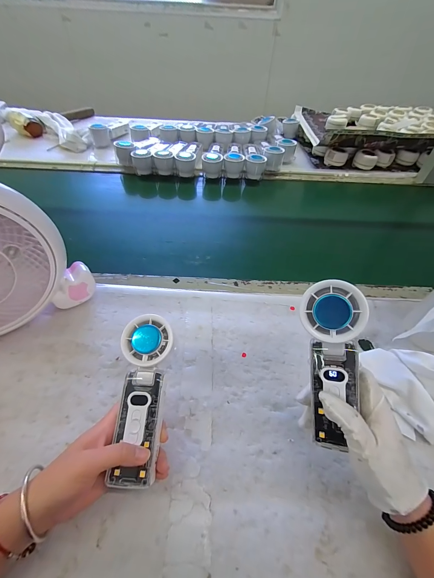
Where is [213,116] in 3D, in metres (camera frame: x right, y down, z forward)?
(-0.025, -1.327, 1.979)

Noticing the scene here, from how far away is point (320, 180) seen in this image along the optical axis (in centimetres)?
77.6

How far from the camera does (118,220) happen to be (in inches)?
27.47

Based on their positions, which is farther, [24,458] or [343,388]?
[24,458]

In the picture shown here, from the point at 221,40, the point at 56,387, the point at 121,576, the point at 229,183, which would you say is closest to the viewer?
the point at 121,576

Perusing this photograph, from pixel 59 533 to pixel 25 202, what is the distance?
367mm

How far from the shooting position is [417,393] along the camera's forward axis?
0.329 meters

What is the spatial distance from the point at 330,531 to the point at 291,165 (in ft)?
2.706

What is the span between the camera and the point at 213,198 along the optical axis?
794 millimetres

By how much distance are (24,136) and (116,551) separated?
1.142m

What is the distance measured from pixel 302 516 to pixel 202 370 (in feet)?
0.617

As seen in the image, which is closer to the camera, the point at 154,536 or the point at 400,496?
the point at 400,496

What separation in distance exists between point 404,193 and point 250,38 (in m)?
1.490

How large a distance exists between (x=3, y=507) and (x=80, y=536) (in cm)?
7.9

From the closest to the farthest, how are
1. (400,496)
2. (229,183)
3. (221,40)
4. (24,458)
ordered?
1. (400,496)
2. (24,458)
3. (229,183)
4. (221,40)

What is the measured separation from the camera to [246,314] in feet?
1.404

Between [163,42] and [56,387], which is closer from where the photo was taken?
[56,387]

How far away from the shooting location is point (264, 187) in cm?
78.8

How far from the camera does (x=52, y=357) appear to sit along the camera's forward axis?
364 millimetres

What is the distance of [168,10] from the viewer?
4.799ft

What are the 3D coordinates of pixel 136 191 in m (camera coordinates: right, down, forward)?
(-0.244, -0.296, 0.783)

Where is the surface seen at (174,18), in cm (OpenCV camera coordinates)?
(-24.7, -158.2, 150.3)

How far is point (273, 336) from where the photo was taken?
401mm
